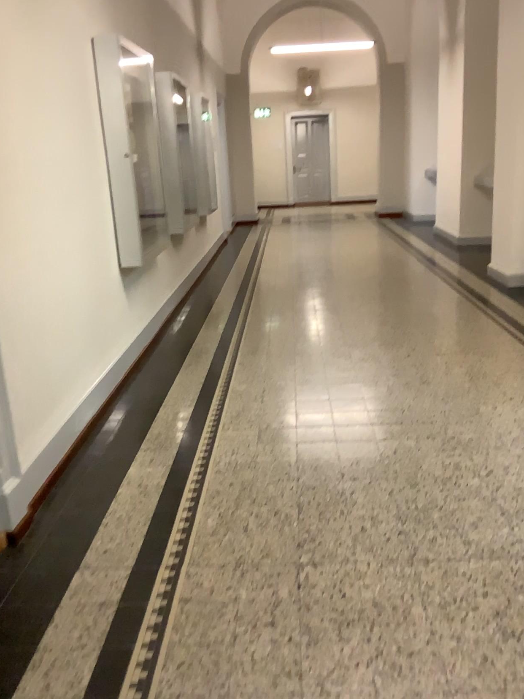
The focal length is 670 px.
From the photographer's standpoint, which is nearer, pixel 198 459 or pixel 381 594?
pixel 381 594

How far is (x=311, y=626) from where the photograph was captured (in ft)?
6.92

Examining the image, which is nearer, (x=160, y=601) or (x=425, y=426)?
(x=160, y=601)

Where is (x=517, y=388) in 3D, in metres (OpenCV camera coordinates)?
(1.50, 0.23, 3.93)

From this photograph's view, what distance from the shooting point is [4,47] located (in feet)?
9.26

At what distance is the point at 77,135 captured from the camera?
3772mm

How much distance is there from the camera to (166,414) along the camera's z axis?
389 centimetres

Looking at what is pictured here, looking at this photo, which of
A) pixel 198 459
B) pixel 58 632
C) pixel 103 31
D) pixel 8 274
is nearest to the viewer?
pixel 58 632

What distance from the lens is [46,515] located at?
285 centimetres

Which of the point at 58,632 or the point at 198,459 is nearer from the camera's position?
the point at 58,632

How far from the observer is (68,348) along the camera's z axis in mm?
3534

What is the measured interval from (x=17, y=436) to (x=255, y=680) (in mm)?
1456

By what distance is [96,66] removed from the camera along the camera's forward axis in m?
4.05

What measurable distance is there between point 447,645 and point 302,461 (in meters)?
1.30

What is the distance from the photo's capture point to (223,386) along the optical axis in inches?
170

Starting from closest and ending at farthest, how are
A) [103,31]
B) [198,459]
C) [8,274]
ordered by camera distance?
[8,274] < [198,459] < [103,31]

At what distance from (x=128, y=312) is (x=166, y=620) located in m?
2.78

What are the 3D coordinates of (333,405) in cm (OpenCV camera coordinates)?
(42, 32, 389)

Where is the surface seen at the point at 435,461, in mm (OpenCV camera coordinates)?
(801, 519, 3107)

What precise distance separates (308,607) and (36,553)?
1083mm

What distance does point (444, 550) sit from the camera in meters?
2.44

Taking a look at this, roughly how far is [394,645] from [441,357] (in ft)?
9.28

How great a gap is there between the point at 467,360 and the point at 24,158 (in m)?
3.02
